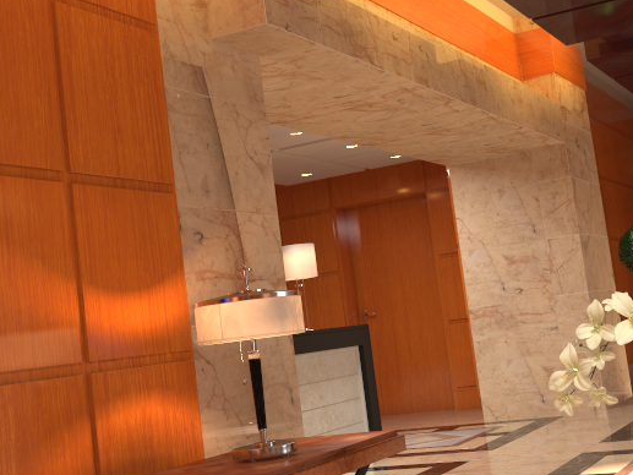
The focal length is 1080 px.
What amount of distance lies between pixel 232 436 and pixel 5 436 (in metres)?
1.61

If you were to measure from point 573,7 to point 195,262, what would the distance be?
4.13 metres

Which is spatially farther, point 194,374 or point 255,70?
point 255,70

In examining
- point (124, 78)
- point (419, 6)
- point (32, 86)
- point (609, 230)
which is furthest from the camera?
point (609, 230)

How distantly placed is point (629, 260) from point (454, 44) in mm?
4613

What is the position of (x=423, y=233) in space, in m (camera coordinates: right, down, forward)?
(1.34, -0.06, 13.65)

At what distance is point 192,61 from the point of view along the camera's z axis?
5.66 metres

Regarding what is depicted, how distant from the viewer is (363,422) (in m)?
10.4

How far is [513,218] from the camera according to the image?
11380 millimetres

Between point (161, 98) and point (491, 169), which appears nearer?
point (161, 98)

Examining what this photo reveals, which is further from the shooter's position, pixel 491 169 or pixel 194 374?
pixel 491 169

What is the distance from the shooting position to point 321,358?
9846mm

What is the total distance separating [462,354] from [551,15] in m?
5.68

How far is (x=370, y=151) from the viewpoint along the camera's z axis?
11.3 metres

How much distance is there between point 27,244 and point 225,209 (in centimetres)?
159

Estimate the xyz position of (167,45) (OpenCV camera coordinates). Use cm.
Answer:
(-75, -97, 547)

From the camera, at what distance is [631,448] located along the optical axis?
7825 millimetres

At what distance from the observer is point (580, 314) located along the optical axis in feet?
36.2

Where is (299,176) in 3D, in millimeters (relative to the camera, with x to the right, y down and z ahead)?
(-197, -701, 12518)

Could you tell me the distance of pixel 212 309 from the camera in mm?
4393

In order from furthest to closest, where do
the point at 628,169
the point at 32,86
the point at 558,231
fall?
the point at 628,169 → the point at 558,231 → the point at 32,86

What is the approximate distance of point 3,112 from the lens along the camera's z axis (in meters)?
4.28

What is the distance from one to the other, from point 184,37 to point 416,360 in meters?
8.65
